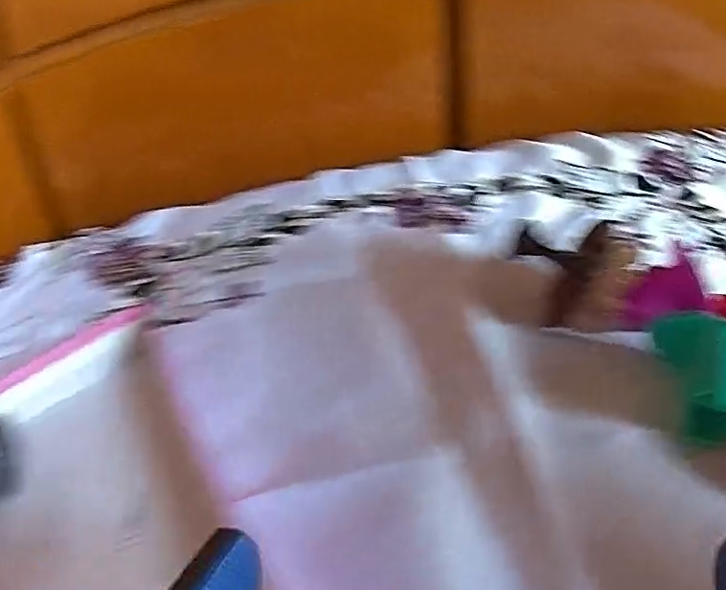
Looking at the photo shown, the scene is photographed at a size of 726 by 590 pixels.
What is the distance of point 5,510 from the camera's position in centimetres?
25.1

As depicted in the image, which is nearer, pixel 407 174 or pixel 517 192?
pixel 517 192

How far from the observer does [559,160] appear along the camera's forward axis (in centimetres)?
45.4

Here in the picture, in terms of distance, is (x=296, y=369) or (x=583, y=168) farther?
(x=583, y=168)

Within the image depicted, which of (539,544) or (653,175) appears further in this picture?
(653,175)

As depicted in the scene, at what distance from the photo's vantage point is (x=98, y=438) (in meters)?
0.280

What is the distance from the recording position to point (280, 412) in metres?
0.281

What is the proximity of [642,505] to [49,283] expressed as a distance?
0.425m

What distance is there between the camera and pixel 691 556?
0.625 ft

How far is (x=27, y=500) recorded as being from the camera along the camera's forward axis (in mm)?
255

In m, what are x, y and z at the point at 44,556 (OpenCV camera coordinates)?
(-0.156, 0.113, 0.228)

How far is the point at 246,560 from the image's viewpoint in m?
0.107

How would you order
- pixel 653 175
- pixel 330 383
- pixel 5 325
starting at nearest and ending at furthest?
pixel 330 383 → pixel 5 325 → pixel 653 175

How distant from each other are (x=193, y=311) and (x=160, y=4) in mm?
260

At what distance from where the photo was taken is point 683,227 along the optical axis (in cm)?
37.4

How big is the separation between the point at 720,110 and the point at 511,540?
0.572 meters

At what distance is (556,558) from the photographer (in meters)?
0.201

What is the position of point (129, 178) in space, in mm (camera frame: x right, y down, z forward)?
(-214, -108, 501)

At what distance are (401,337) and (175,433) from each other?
5.04 inches

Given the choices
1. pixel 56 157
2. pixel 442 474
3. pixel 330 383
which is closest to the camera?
pixel 442 474

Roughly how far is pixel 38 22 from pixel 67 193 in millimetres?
161

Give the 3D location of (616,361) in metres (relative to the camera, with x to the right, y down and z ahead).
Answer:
(0.130, 0.033, 0.283)

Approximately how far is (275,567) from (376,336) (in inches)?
5.47
